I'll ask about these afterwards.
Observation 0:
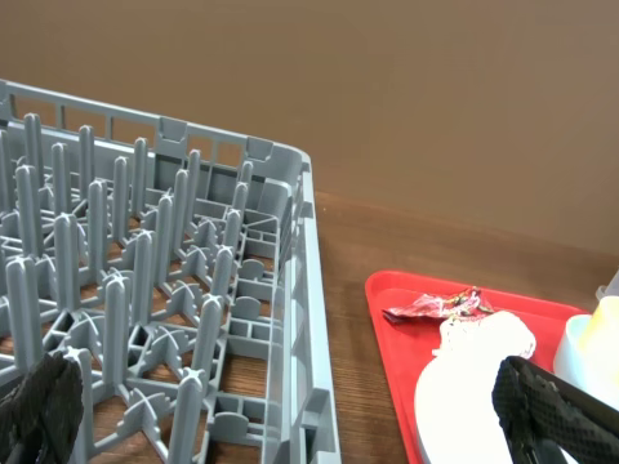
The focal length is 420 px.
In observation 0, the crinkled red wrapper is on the right.
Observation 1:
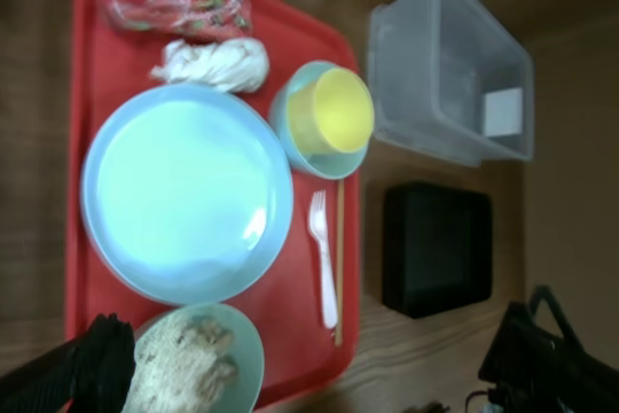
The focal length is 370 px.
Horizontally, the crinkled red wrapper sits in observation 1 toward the left.
